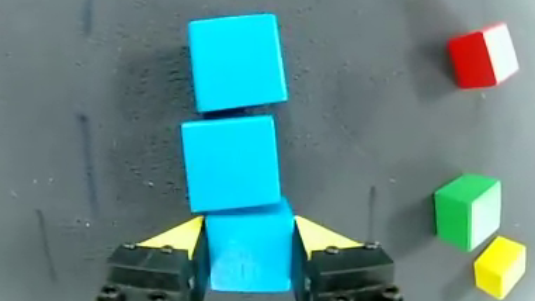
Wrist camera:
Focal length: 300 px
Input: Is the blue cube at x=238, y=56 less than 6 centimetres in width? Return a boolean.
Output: true
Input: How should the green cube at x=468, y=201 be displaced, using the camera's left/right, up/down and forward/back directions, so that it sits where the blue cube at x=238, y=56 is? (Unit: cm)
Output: 11.0 centimetres left, 6.2 centimetres up, 1.6 centimetres back
